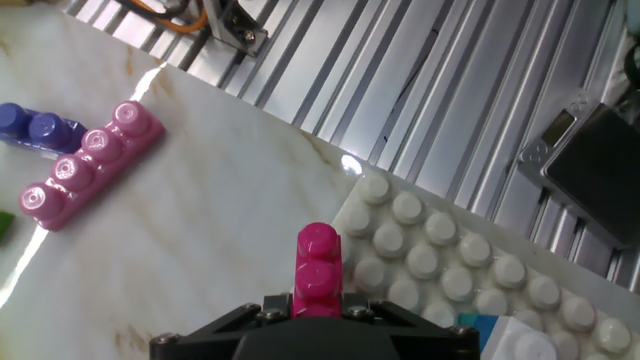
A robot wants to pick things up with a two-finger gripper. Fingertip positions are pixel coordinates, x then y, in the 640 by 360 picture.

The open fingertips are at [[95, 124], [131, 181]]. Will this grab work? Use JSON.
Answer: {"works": true}

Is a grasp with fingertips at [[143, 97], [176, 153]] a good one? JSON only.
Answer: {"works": false, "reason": "slips"}

